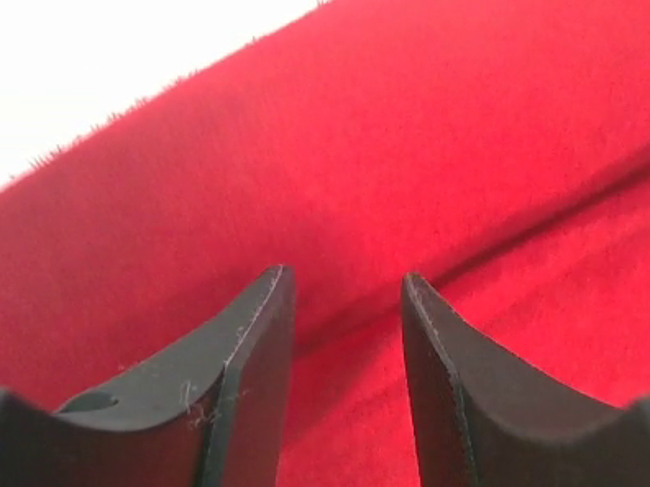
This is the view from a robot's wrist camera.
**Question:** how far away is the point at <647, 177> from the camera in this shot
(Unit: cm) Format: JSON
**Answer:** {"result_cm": 19.4}

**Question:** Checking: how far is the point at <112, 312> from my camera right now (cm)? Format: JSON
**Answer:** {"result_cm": 16.9}

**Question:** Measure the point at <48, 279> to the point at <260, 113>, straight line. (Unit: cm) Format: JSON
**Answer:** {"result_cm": 6.8}

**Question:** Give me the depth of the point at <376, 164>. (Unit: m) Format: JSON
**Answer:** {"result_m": 0.173}

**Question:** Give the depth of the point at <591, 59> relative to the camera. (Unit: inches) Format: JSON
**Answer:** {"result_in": 7.1}

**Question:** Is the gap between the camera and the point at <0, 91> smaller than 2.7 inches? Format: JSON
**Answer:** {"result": false}

